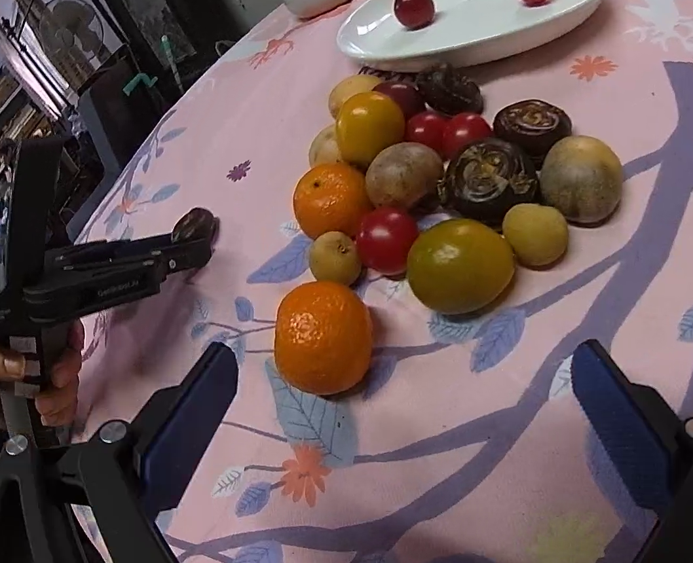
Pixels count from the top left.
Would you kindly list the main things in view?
Oranges, tomatoes, potatoes, mushrooms, plate, grippers, floral cloth
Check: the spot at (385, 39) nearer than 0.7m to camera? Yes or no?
yes
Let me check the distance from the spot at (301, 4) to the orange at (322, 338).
Somewhere around 0.559m.
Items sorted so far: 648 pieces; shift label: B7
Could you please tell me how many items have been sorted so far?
648 pieces
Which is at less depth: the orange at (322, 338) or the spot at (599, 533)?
Closer: the spot at (599, 533)
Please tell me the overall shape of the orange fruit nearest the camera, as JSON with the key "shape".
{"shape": "round"}
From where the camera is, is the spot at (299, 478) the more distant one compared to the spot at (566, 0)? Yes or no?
no
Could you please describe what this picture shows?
A pile of assorted fruits and vegetables sits on a pink floral cloth near a white plate, with gripper jaws at the bottom of the view and another hand-held gripper on the left holding a small dark item.
